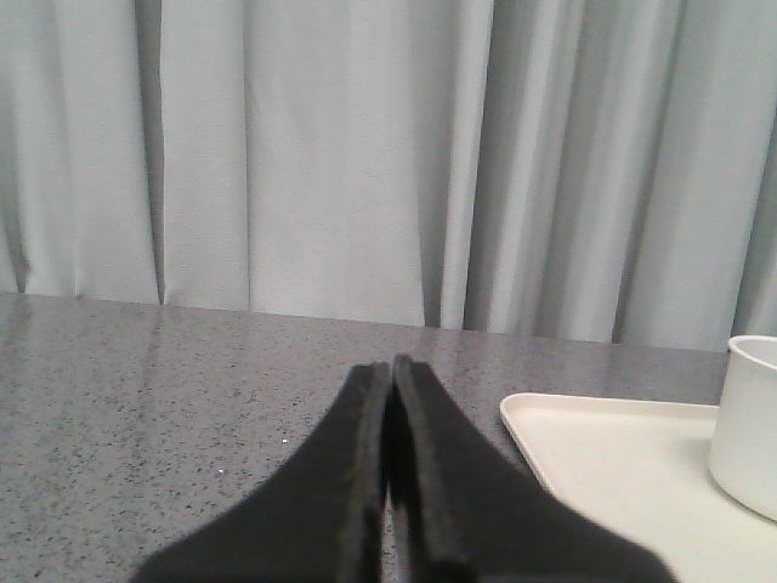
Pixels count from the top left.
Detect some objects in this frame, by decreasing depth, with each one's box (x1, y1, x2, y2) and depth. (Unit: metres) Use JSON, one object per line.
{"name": "gray curtain", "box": [0, 0, 777, 350], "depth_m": 0.641}
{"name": "white cup", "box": [709, 335, 777, 520], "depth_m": 0.339}

